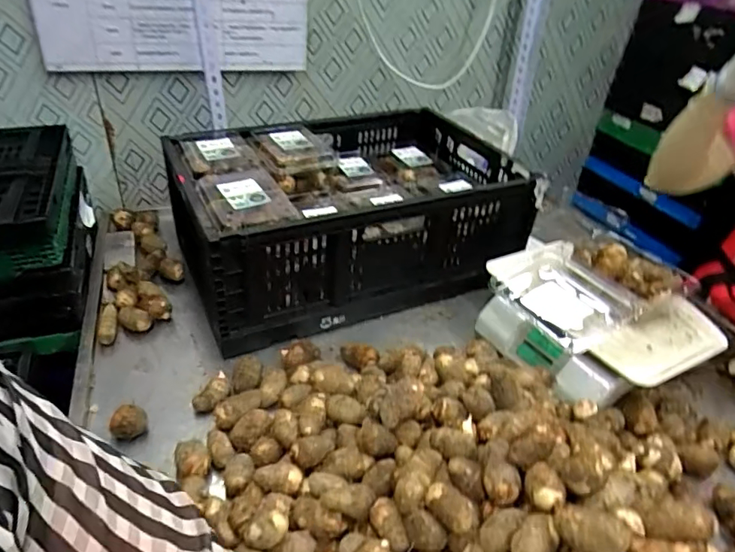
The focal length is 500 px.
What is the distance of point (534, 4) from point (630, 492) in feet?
3.151

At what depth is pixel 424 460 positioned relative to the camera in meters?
0.534

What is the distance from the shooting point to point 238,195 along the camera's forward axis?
75.8cm

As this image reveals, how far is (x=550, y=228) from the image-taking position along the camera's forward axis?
1.164 metres

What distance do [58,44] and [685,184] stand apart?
3.770 ft

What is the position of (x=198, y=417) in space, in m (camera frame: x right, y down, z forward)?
(-0.241, 0.201, 0.698)

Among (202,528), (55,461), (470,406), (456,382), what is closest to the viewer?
(55,461)

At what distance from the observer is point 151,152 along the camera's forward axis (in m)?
1.089

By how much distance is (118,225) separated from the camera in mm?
1041

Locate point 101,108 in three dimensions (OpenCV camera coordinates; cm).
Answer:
(-54.7, -34.3, 100.6)

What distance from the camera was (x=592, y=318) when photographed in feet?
2.400

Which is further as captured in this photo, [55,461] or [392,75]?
[392,75]

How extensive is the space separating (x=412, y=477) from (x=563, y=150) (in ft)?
3.769

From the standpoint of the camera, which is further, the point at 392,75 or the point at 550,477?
the point at 392,75

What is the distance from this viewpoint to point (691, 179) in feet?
2.929

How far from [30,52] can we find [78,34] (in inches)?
3.79

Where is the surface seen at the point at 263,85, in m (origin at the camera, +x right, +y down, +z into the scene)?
(-0.228, -0.414, 1.088)

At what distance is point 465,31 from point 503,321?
652mm

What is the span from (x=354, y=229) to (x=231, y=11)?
0.565 meters

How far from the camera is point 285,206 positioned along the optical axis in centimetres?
75.6

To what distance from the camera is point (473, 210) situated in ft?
2.868

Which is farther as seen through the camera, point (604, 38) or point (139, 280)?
point (604, 38)

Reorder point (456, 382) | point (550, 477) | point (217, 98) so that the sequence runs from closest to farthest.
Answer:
point (550, 477), point (456, 382), point (217, 98)
